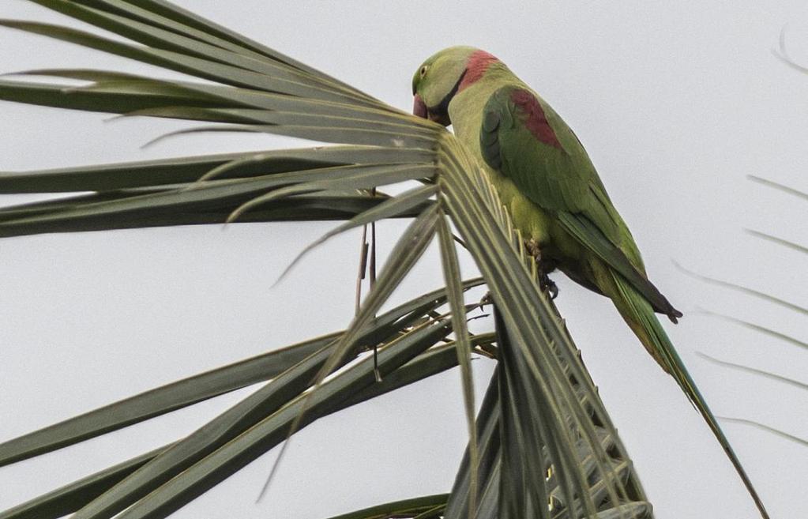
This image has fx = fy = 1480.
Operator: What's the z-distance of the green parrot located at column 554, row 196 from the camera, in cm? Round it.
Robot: The green parrot located at column 554, row 196 sits about 133 cm away.
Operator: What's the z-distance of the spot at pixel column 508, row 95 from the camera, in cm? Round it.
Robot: The spot at pixel column 508, row 95 sits about 141 cm away.
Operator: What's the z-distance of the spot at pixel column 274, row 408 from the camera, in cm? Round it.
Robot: The spot at pixel column 274, row 408 sits about 86 cm away.
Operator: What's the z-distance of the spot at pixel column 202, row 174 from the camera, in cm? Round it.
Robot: The spot at pixel column 202, row 174 sits about 79 cm away.
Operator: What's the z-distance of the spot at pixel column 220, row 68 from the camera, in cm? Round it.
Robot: The spot at pixel column 220, row 68 sits about 81 cm away.
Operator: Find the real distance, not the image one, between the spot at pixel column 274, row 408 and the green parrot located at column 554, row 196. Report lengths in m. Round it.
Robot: Best guess: 0.53 m.
